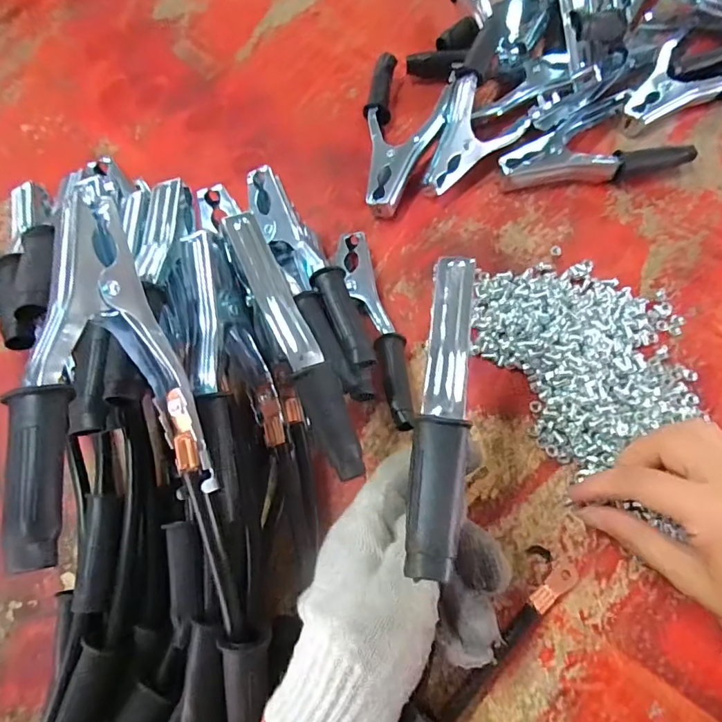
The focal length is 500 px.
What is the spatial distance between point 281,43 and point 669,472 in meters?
0.473

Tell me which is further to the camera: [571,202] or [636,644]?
[571,202]

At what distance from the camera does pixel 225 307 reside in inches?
10.55

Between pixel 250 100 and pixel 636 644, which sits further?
pixel 250 100

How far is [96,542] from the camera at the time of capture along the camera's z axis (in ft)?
0.893

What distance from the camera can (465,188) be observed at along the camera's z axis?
40.3 cm

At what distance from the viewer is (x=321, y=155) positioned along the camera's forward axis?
0.423 metres

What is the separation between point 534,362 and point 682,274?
0.139m

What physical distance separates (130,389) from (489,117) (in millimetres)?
353

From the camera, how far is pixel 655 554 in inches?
10.19

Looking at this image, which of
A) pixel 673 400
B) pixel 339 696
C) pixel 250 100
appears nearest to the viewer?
pixel 339 696

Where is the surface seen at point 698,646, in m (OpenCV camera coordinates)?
(0.191, 0.161, 0.285)

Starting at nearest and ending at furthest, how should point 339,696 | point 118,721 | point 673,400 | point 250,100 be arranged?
point 339,696 → point 118,721 → point 673,400 → point 250,100

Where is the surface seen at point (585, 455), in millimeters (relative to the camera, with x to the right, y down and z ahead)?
(141, 59, 317)

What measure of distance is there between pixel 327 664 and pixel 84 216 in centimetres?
20.9

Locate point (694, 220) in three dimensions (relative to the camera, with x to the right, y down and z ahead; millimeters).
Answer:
(254, -107, 384)

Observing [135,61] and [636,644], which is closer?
[636,644]

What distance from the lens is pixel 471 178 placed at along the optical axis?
405 mm

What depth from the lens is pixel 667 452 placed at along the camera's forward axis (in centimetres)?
26.0

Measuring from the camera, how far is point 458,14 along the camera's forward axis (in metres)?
0.453

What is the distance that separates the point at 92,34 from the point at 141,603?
514 mm

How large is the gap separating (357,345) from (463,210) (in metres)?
0.175

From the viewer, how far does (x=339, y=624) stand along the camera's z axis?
0.686 ft
